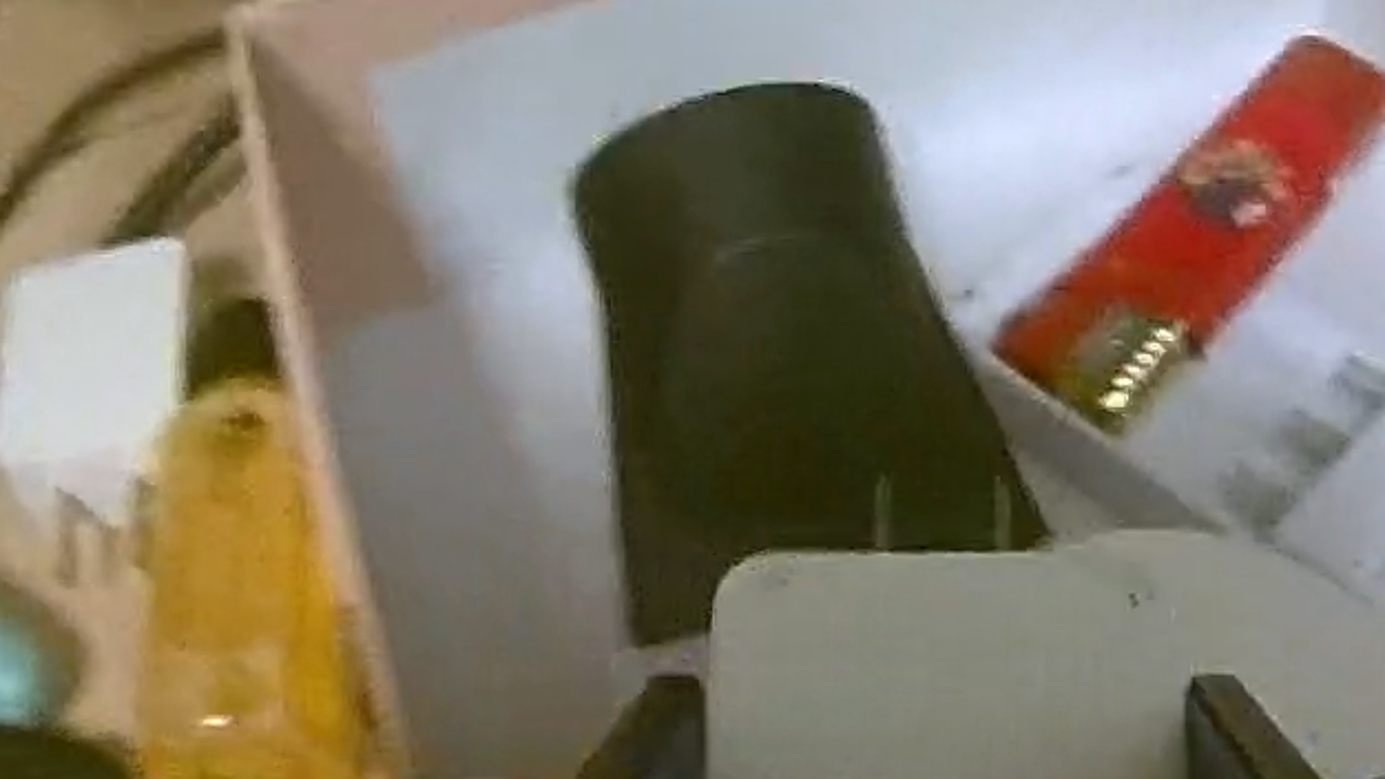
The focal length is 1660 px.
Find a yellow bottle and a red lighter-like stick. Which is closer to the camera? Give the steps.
Yellow bottle: at (237, 603), depth ≈ 20.4 cm
Red lighter-like stick: at (1213, 231), depth ≈ 25.0 cm
Comparison: 20.4 < 25.0
Closer: yellow bottle
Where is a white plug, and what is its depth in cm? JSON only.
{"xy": [100, 381], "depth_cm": 23.3}
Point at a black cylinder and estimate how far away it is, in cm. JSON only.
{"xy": [773, 313], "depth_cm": 21.6}
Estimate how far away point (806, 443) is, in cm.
20.4
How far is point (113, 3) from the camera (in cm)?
27.5
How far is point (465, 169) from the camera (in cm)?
24.5
